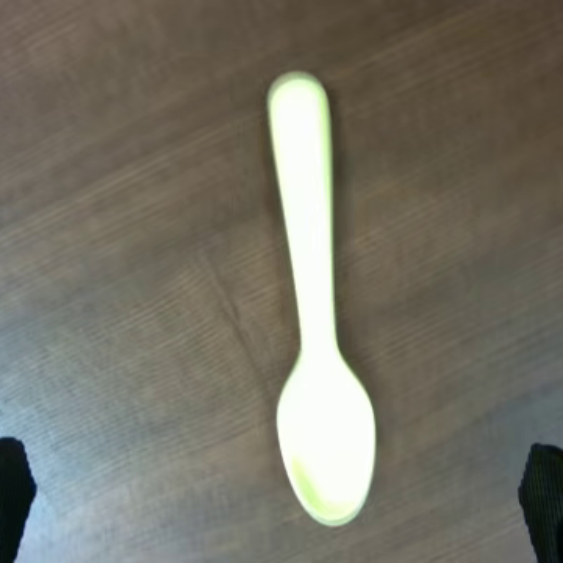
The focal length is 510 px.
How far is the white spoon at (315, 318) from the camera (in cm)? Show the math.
Physical size ≈ 16.3 cm
Edge pixels: (291, 74), (336, 524)
Size in pixels = √((336 − 291)² + (524 − 74)²) = 452 px
Depth = focal length × physical size ÷ size in pixels = 510 × 16.3 ÷ 452 = 18.4 cm
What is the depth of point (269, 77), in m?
0.20
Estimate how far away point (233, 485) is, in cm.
18.4
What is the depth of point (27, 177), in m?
0.21
